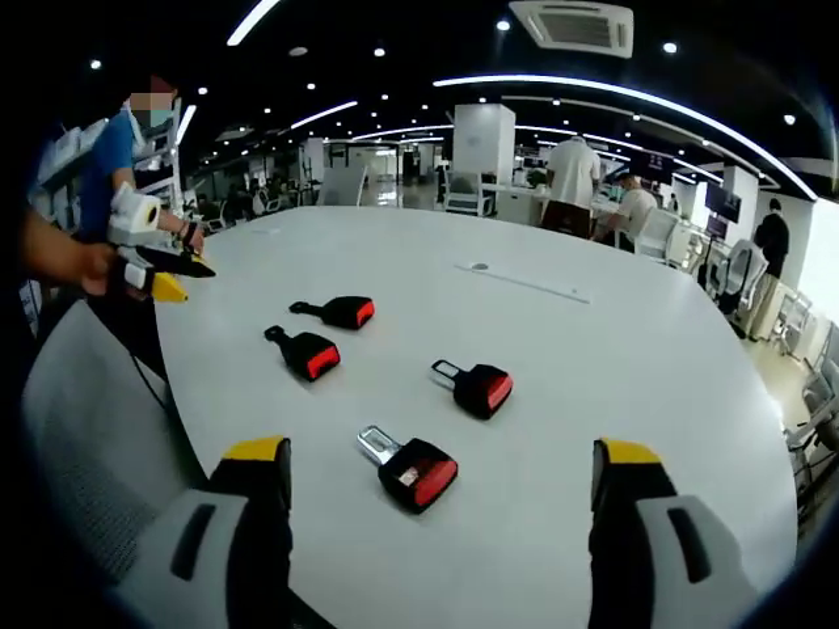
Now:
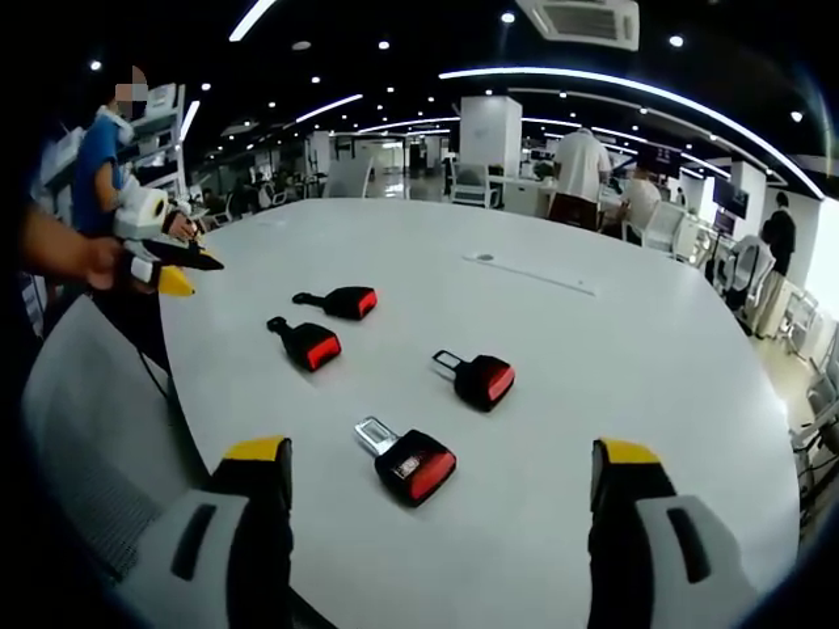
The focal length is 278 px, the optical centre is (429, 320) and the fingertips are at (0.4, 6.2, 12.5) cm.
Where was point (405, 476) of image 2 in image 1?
[409, 484]
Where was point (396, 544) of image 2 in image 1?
[400, 550]
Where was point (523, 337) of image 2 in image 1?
[520, 343]
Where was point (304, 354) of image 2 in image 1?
[303, 363]
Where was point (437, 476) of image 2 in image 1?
[439, 483]
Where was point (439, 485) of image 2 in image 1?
[442, 492]
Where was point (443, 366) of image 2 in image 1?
[442, 375]
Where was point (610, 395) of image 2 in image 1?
[605, 401]
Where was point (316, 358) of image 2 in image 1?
[315, 367]
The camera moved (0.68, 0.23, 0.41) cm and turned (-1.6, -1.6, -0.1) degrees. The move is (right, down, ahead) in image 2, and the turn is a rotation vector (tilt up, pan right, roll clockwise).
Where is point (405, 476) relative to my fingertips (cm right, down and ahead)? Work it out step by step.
Match in image 1: (409, 484)
Lens distortion: large, but it mostly cancels out here
Without the rotation = (409, 484) rotated by (1.6, 1.6, 0.1) degrees = (417, 473)
Parallax in x = 417 − 405 = 12 px
Pixels from centre = 417 − 429 = -12 px
Depth = (focal length × move right − pixels from centre × move ahead) ÷ parallax = (278 × 0.68 − (-12) × 0.41) ÷ 12 = (189.04 − (-4.92)) ÷ 12 = 193.96 ÷ 12 = 16.2 cm
Right of the camera ≈ -1.6 cm
Down from the camera ≈ 10.3 cm
From the fingertips = (right, down, depth) − fingertips = (-1.6, 10.3, 16.2) − (0.4, 6.2, 12.5) = (-2.0, 4.1, 3.7) cm
If I closed now, would that point be between the fingertips? no
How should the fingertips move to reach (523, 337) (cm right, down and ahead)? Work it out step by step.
Match in image 1: (520, 343)
Lens distortion: small
Without the rotation = (520, 343) rotated by (1.6, 1.6, 0.1) degrees = (528, 336)
Parallax in x = 528 − 523 = 5 px, too small to triangulate
Depth ≈ 35.2 cm
Right of the camera ≈ 12.4 cm
Down from the camera ≈ 2.2 cm
From the fingertips = (right, down, depth) − fingertips = (12.4, 2.2, 35.2) − (0.4, 6.2, 12.5) = (12.0, -4.0, 22.7) cm
If I closed now, would that point be between the fingertips? no
